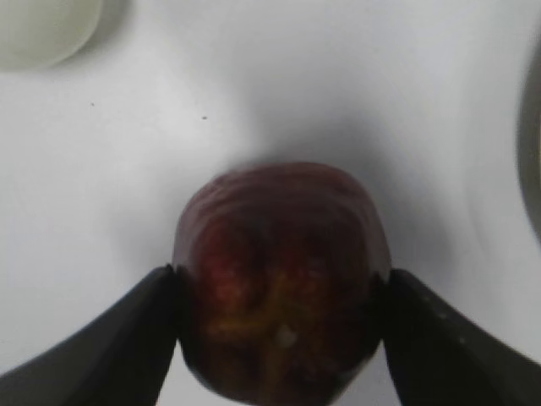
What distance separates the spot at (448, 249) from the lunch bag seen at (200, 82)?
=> I can't see the lunch bag here.
